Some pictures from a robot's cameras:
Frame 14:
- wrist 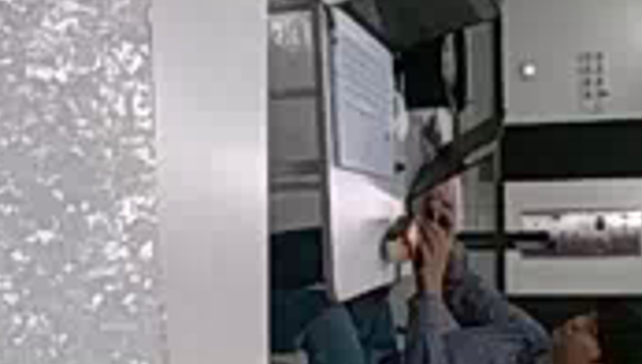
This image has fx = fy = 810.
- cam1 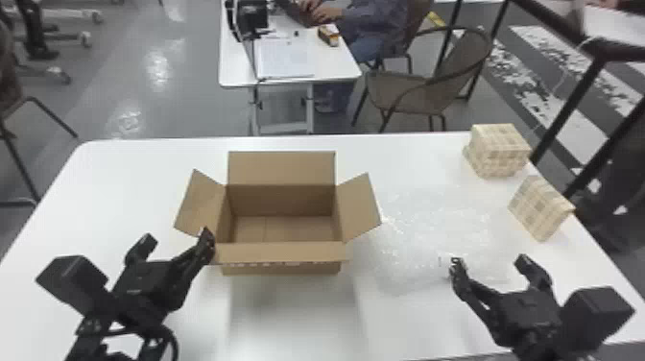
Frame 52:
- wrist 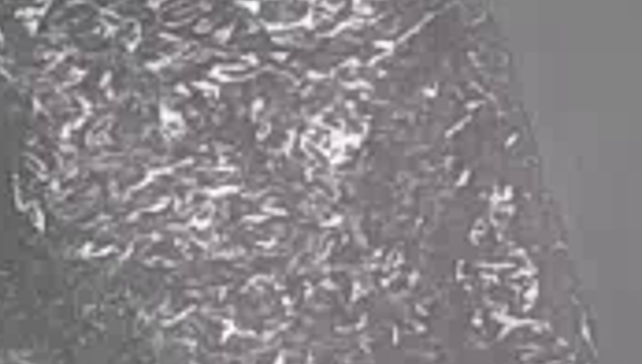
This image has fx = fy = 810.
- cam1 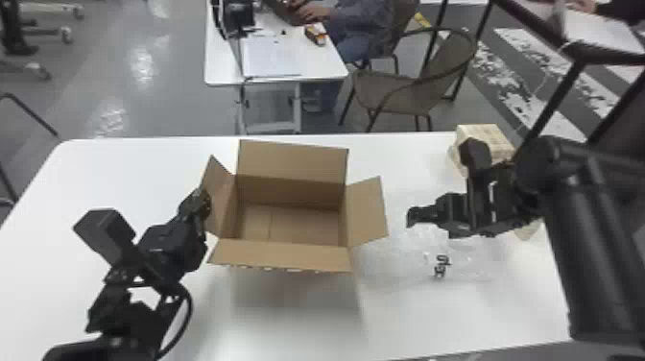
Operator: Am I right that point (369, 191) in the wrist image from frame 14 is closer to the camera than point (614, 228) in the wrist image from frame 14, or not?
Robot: yes
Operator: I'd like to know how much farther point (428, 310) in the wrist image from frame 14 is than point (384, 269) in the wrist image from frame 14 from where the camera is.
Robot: 0.31 meters
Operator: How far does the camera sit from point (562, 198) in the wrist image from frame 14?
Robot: 8.72 meters
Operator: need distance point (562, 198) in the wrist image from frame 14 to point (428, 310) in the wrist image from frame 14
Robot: 7.35 meters
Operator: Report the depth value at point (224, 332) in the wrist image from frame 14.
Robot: 0.58 meters
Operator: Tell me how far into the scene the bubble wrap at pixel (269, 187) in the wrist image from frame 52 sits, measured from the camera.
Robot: 0.20 meters
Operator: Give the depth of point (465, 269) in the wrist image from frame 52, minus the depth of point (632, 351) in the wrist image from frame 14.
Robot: -1.55 meters
